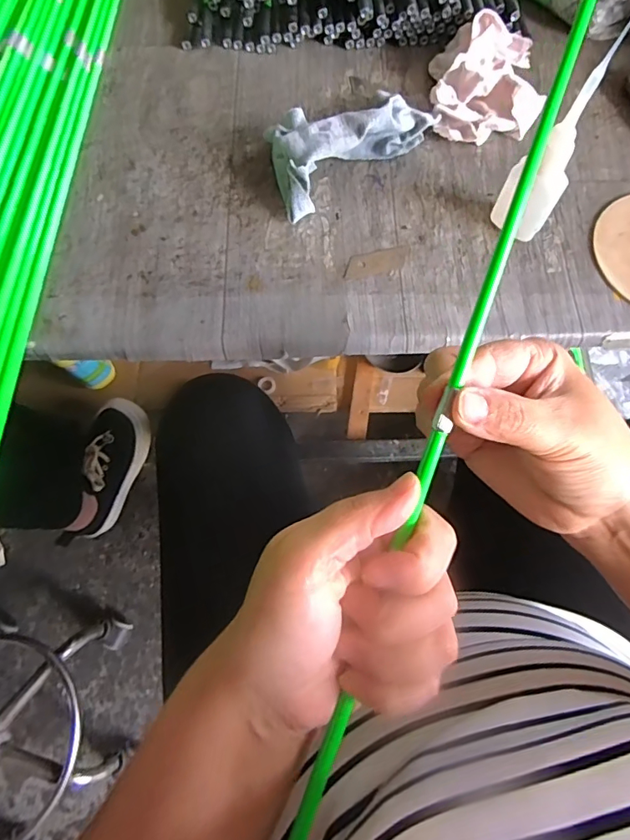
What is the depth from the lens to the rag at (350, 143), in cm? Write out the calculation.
Edges: (285, 211), (433, 117)
Real size across the line of sight ≈ 13.0 cm
Apparent size = √((433 − 285)² + (211 − 117)²) = 175 px
Focal length ≈ 470 px
Distance from the camera = focal length × real size / apparent size = 470 × 13.0 / 175 = 34.9 cm
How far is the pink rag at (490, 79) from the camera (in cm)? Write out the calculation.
Edges: (482, 10), (481, 145)
Real size across the line of sight ≈ 10.9 cm
Apparent size = √((482 − 481)² + (145 − 10)²) = 135 px
Distance from the camera = focal length × real size / apparent size = 470 × 10.9 / 135 = 37.9 cm
